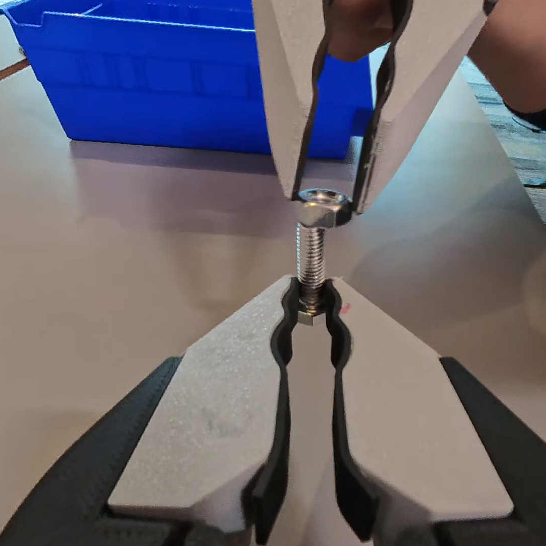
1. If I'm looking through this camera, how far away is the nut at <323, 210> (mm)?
Maybe 125 mm.
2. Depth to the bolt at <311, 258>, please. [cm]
Approximately 13.4 cm.
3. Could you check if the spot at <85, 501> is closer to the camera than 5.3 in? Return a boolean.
True
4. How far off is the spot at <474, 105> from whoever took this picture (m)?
0.532 m from the camera.
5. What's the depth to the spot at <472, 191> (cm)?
Around 36.6 cm.
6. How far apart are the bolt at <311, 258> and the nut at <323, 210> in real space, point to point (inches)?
It comes to 0.7 in.
